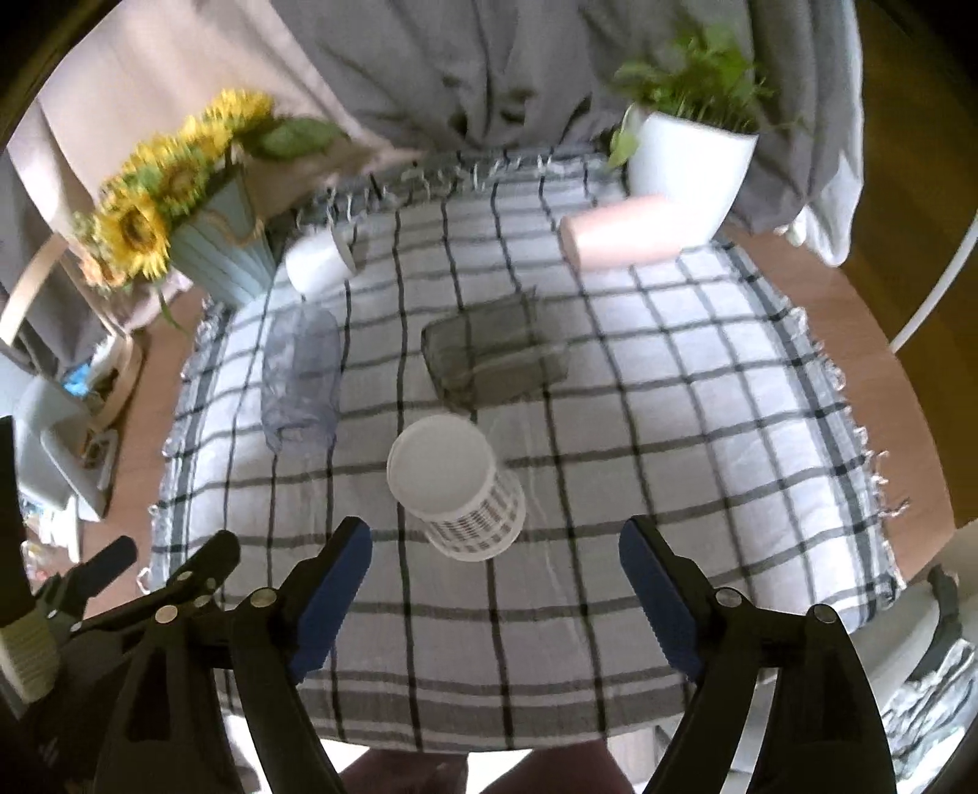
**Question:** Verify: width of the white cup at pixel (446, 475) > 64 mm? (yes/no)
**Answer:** no

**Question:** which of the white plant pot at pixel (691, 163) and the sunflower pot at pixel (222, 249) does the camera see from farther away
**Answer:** sunflower pot

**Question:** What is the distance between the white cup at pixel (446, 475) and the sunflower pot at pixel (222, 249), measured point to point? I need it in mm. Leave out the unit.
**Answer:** 398

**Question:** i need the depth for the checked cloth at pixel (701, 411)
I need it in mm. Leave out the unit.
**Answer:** 269

